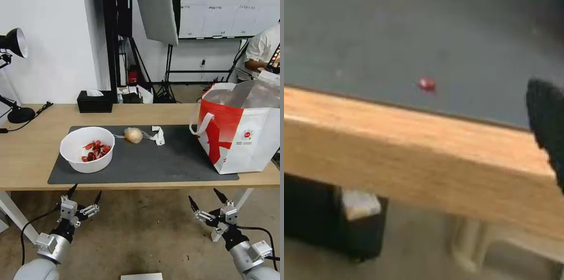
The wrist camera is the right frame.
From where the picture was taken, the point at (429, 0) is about 32.1 centimeters away.
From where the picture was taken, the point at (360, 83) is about 22.9 centimeters away.
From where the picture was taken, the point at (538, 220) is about 21.1 centimeters away.
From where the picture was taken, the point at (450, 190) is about 20.9 centimeters away.
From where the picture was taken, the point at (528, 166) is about 20.5 centimeters away.
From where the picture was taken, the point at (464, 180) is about 20.7 centimeters away.
